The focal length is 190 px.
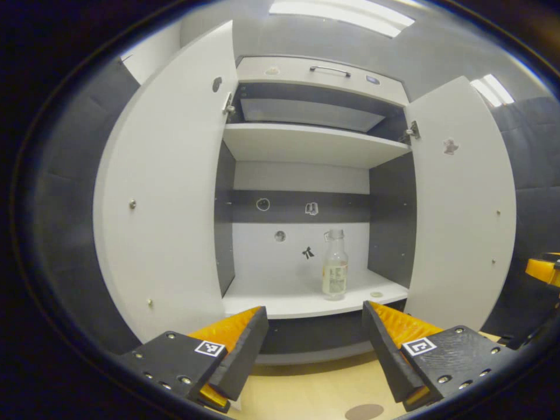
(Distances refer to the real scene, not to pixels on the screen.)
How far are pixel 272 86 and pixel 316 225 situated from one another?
51.4 centimetres

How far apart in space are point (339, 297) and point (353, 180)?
0.464m

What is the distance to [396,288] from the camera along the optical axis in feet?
1.364

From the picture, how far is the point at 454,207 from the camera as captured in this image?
0.814 feet

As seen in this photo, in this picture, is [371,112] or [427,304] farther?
[371,112]

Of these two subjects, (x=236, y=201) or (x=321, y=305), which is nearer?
(x=321, y=305)

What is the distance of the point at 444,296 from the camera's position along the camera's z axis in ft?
0.770

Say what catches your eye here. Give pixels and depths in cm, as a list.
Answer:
- bottle (335, 266): 40.5 cm

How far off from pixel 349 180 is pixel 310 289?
448 mm

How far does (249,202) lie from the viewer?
63.3cm

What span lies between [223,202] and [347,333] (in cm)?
60.8

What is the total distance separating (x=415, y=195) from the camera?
15.07 inches

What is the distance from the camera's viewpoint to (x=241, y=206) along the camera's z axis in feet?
2.072

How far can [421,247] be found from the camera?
346 mm

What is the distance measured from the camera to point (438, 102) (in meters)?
0.241

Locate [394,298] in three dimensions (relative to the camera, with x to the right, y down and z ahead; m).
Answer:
(0.280, 0.263, 0.359)

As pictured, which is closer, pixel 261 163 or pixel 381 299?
pixel 381 299

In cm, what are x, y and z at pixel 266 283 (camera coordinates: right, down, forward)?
(-4.9, 25.8, 54.4)
